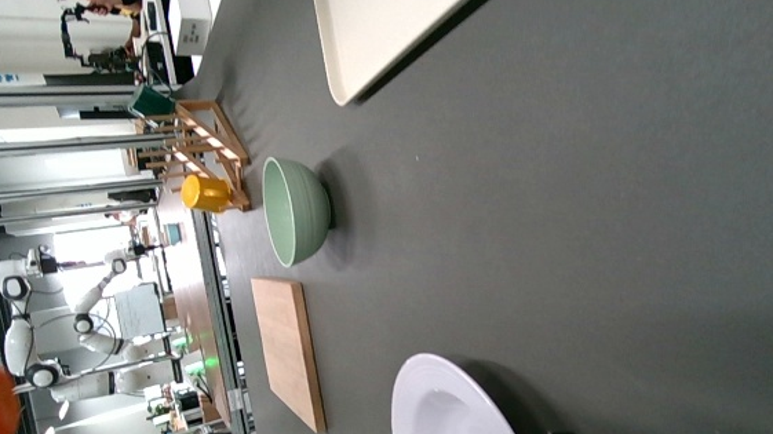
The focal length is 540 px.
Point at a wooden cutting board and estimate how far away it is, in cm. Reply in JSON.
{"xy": [281, 314], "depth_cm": 90.7}
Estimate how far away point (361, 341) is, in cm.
62.9
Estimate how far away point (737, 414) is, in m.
0.23
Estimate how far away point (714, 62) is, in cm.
21.5
